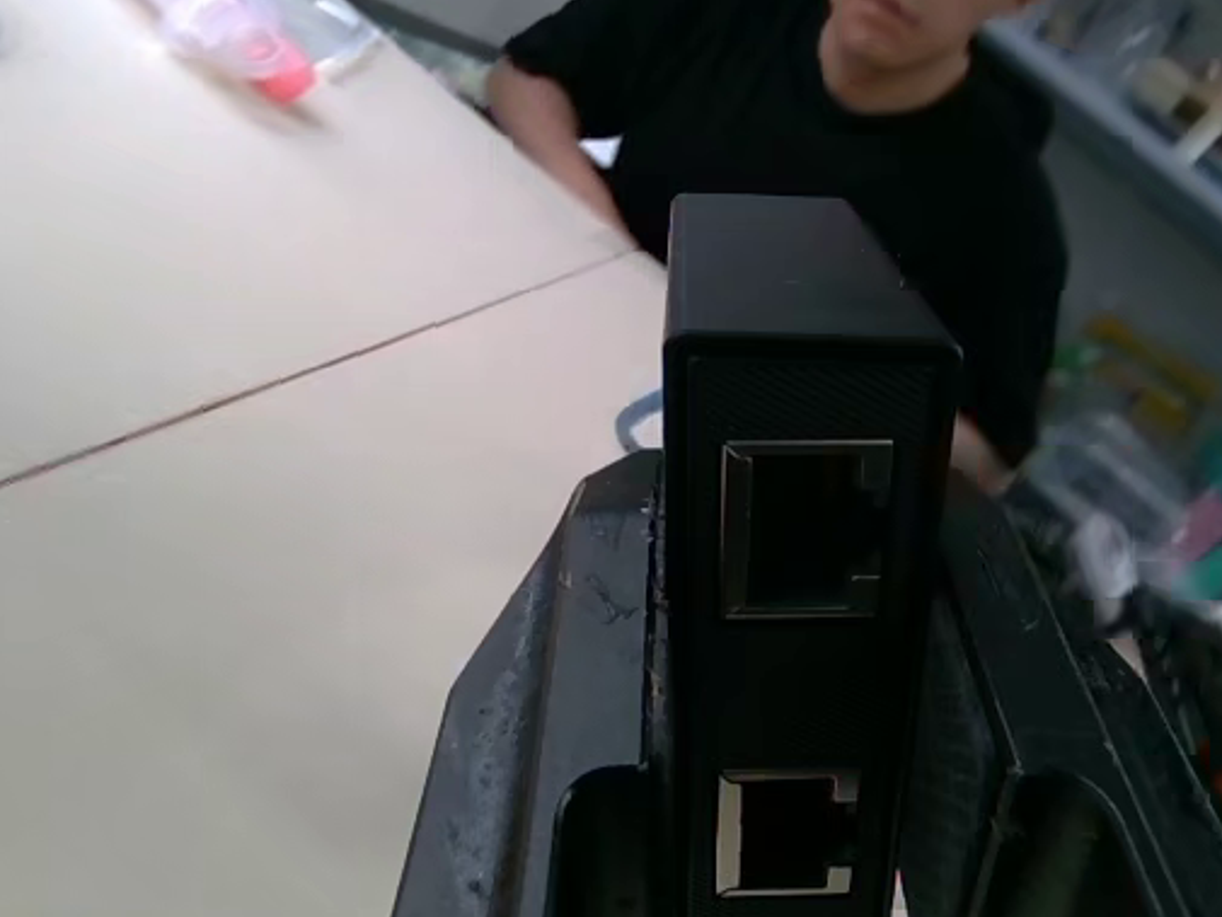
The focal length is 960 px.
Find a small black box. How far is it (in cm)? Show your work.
Position in the image: (809, 371)
Opposite edges: (665, 573), (933, 578)
Apparent size = √((933 - 665)² + (578 - 573)²) = 268 px
Physical size ≈ 2.0 cm
Distance = focal length × physical size / apparent size = 960 × 2.0 / 268 = 7.2 cm
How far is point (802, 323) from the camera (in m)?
0.07
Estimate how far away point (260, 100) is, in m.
0.49
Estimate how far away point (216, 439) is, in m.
0.27
